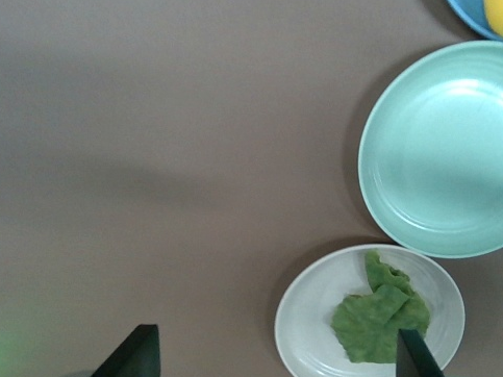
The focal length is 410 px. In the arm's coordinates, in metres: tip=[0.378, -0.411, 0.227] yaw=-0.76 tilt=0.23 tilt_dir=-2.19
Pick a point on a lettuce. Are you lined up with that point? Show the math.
Lettuce: pixel (374, 317)
Where the gripper would land: (284, 183)
Error right in the image ≈ 0.087 m
Error up in the image ≈ -0.139 m
Image right, in the arm's axes = (cos(yaw), sin(yaw)) = (cos(-0.76), sin(-0.76)) = (0.725, -0.689)
Image up, in the arm's axes = (-sin(yaw), cos(yaw)) = (0.689, 0.725)
Move = error right * image right + error up * image up = 0.087 * (0.725, -0.689) + (-0.139) * (0.689, 0.725) = (-0.033, -0.161) m
New position = tip + move = (0.378, -0.411) + (-0.033, -0.161) = (0.345, -0.572) m
Distance to move = sqrt((-0.033)^2 + (-0.161)^2) = 0.164 m
Lined up (within 0.02 m)? 0.164 >= 0.02, so no
